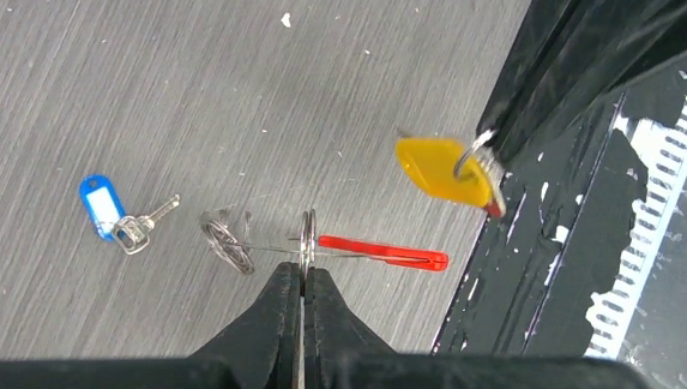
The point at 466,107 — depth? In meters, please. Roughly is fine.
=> 0.39
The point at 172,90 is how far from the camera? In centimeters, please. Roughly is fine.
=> 36
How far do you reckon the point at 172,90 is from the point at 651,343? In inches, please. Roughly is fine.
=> 16
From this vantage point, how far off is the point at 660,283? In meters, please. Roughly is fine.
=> 0.39
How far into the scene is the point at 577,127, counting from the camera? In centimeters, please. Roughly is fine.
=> 40
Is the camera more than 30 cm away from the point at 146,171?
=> yes
